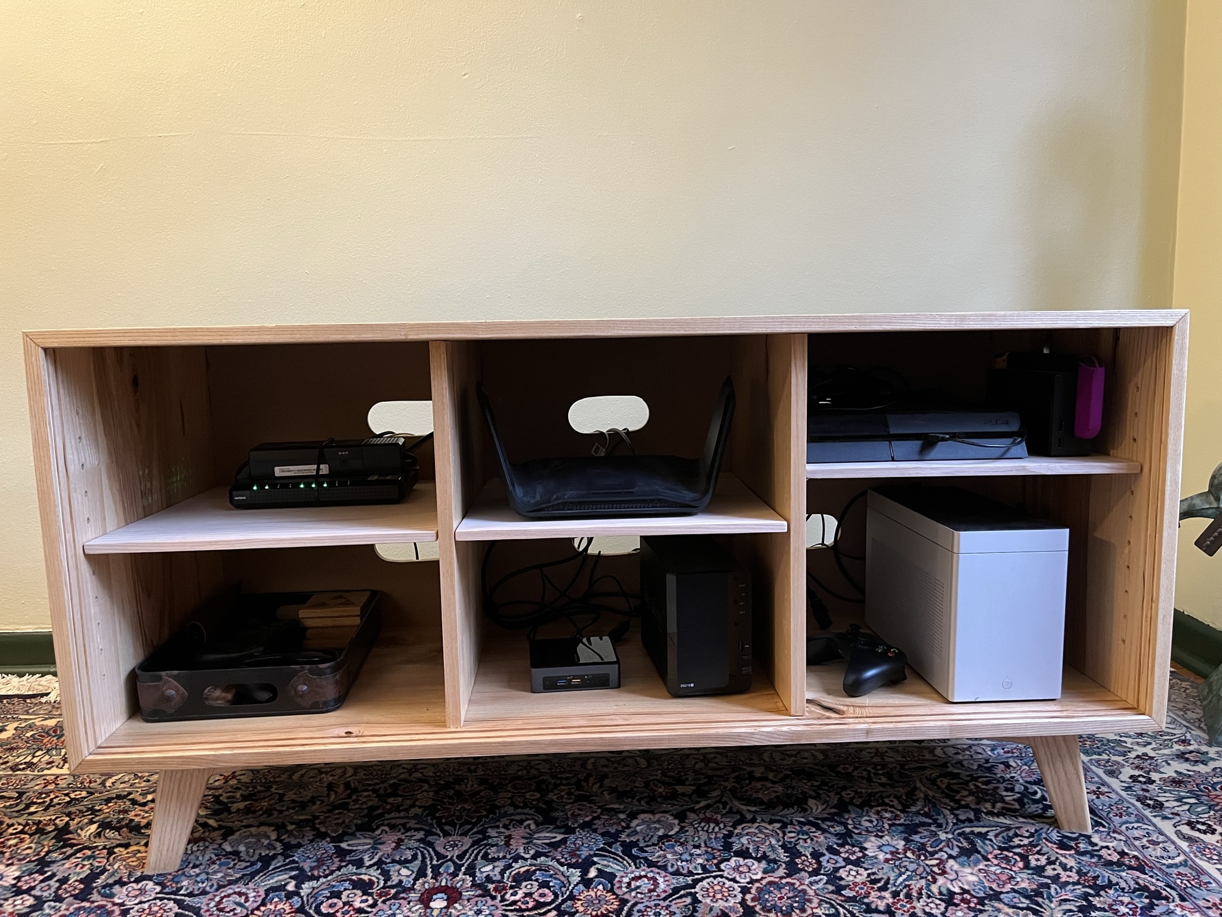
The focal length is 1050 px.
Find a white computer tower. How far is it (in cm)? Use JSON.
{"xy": [968, 592], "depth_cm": 128.4}
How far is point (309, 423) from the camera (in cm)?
160.3
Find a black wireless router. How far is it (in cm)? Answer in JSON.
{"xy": [615, 477], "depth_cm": 131.4}
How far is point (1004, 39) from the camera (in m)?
1.799
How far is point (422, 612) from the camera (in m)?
1.639
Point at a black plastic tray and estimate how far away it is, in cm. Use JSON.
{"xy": [248, 680], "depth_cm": 132.5}
